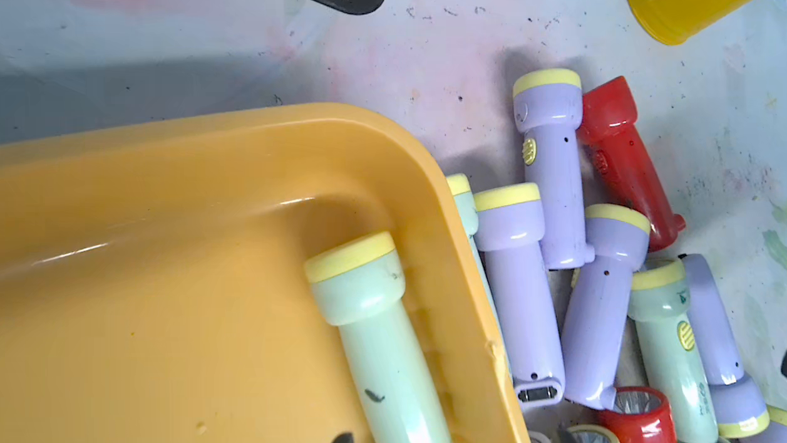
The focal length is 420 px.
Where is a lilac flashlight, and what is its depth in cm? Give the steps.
Pixel: (618, 227)
Opposite edges: (569, 300), (627, 311)
Size in pixels = sqrt((627 - 569)**2 + (311 - 300)**2) = 59 px
Physical size ~ 3.6 cm
Depth = focal length * physical size / size in pixels = 420 * 3.6 / 59 = 25.6 cm
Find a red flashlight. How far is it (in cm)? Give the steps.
Pixel: (610, 133)
Opposite edges: (594, 89), (660, 249)
Size in pixels = sqrt((660 - 594)**2 + (249 - 89)**2) = 173 px
Physical size ~ 11.8 cm
Depth = focal length * physical size / size in pixels = 420 * 11.8 / 173 = 28.6 cm
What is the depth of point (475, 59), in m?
0.299
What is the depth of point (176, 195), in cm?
19.3
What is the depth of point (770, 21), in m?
0.486
